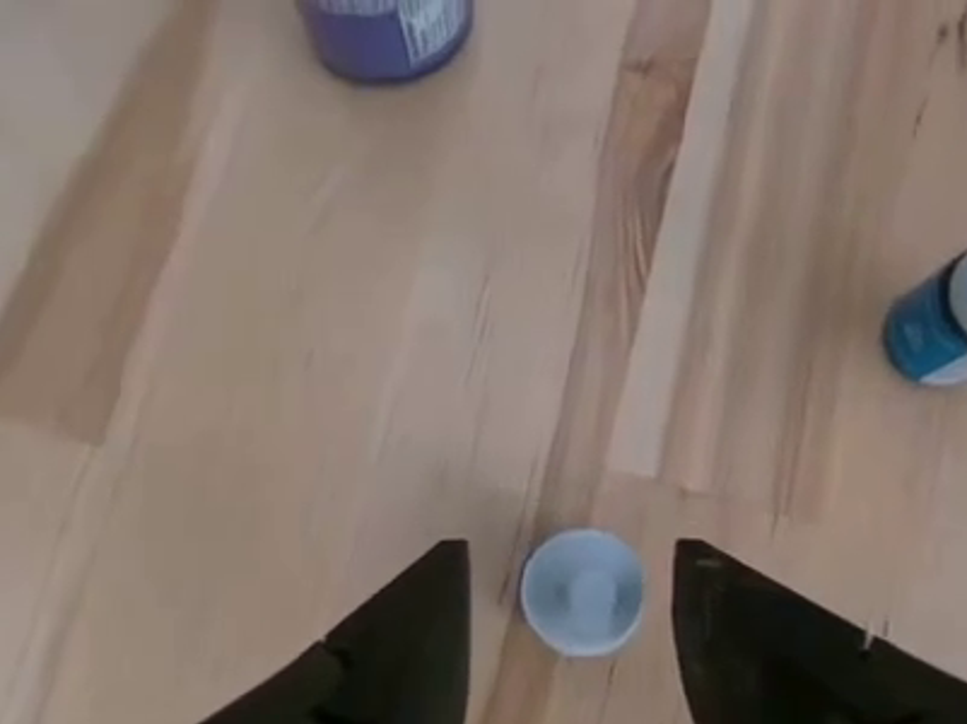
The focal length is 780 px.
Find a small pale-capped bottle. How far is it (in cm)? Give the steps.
Position in the image: (582, 592)
Endpoints: (577, 654), (586, 529)
Apparent size = √((586 - 577)² + (654 - 529)²) = 125 px
Physical size ≈ 1.7 cm
Distance from the camera = focal length · physical size / apparent size = 780 · 1.7 / 125 = 10.6 cm
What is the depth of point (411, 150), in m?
0.16
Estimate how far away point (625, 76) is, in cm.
15.9
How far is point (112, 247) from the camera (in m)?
0.16
